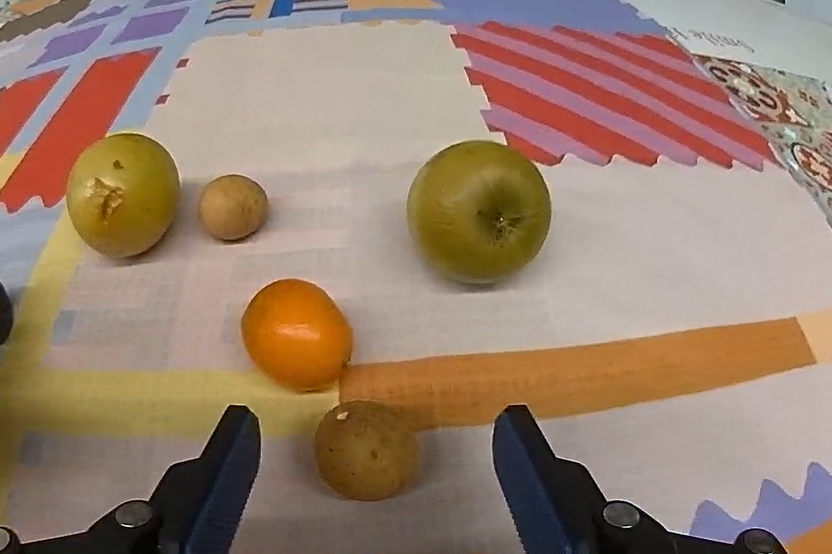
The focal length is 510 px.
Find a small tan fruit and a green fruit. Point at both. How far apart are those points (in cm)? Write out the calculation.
Small tan fruit: at (366, 446), depth ~ 11.9 cm
Green fruit: at (481, 204), depth ~ 15.2 cm
Offset in the image plane ~ 7.2 cm
Depth offset = 15.2 - 11.9 = 3.3 cm
Distance = sqrt(offset in the image plane**2 + depth offset**2) = sqrt(7.2**2 + 3.3**2) = 7.9 cm
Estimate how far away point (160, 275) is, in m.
0.187
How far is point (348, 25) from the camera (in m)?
0.333
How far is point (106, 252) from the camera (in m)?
0.175
